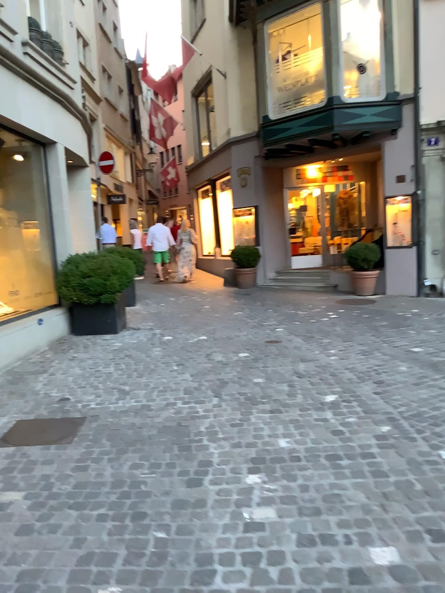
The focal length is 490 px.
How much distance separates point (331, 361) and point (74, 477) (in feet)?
9.82

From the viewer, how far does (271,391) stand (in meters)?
4.13

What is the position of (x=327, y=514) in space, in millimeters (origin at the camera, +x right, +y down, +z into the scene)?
(486, 1035, 2271)

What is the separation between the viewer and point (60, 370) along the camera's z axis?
488cm

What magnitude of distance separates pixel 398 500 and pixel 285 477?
581mm

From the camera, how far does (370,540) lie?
2.06 meters

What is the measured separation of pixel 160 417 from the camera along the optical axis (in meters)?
3.60

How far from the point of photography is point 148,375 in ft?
15.4

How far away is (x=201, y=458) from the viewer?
2.92 meters

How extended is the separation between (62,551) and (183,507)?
1.93 feet

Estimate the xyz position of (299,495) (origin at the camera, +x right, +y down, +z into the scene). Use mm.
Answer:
(385, 1024, 2449)

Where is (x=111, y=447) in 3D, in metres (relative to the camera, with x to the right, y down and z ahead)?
(-0.70, 1.00, 3.12)

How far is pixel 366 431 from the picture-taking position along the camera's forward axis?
321 cm

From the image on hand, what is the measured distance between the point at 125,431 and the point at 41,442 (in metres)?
0.54

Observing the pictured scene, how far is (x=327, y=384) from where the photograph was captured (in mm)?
4242

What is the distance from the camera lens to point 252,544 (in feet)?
6.78
